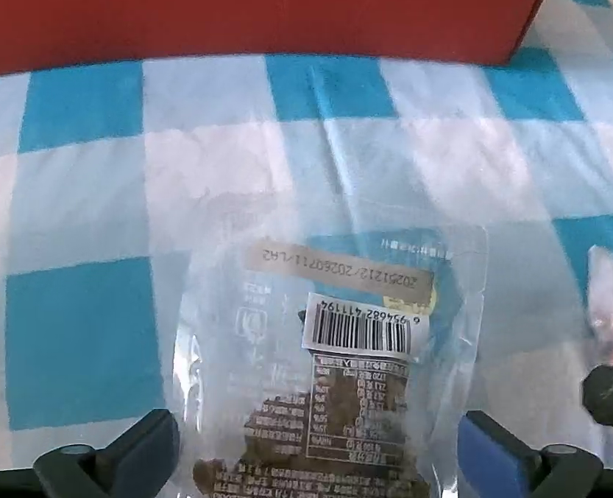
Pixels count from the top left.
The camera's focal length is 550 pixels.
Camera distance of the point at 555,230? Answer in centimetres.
Around 22.0 cm.
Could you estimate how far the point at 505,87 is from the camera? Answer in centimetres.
It's about 26.1 cm away.
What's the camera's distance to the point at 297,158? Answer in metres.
Roughly 0.222 m.
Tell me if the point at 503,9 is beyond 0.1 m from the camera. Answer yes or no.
yes
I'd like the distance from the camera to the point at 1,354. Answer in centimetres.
Depth: 16.9 cm.
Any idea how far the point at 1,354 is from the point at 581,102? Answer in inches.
11.8 in or so.
